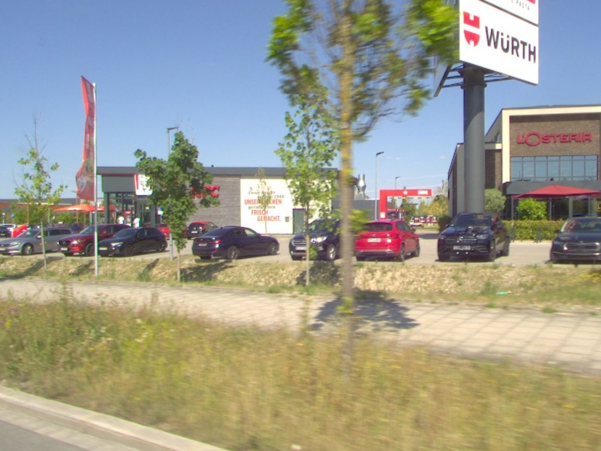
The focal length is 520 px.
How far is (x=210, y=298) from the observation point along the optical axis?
10247 mm

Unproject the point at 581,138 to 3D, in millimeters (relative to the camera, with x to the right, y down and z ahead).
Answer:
(21829, -6469, 38677)

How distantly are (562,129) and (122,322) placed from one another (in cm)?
4007

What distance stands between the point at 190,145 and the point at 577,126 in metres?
33.5

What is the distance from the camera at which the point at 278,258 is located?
23.5 meters

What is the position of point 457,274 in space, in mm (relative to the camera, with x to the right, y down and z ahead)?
(4947, 1463, 15953)

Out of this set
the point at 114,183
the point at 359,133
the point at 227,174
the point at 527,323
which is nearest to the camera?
the point at 359,133

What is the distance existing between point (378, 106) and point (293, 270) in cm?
1544

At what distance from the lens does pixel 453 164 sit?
160 feet

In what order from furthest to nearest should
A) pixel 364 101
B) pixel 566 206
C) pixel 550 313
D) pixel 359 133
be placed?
1. pixel 566 206
2. pixel 550 313
3. pixel 364 101
4. pixel 359 133

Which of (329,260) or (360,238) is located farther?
(329,260)

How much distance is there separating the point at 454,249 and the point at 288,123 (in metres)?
7.52

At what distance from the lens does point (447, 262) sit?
60.5 ft

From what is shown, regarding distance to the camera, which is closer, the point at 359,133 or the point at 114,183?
the point at 359,133

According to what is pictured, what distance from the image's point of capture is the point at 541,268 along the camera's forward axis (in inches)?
595

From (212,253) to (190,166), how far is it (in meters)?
5.76

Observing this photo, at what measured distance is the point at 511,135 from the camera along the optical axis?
131 ft

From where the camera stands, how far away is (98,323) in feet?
21.1

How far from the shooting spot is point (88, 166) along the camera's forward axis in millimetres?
18184

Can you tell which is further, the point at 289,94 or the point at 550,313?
the point at 550,313

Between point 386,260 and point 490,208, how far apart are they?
15896 millimetres

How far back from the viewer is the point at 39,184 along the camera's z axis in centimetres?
2169

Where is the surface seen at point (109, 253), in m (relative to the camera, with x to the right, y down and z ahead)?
(-9.81, 1.38, 27.62)
